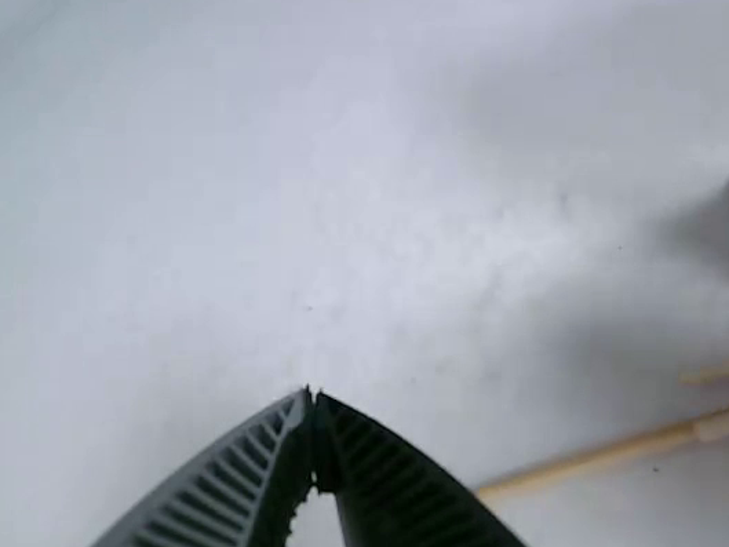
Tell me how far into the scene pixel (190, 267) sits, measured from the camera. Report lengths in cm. That's 26.1 centimetres.
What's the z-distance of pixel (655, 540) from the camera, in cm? 16.1 centimetres or so.
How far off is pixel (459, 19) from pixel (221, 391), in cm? It comes to 20.6 centimetres.
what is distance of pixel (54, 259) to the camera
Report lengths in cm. Around 28.8 centimetres.
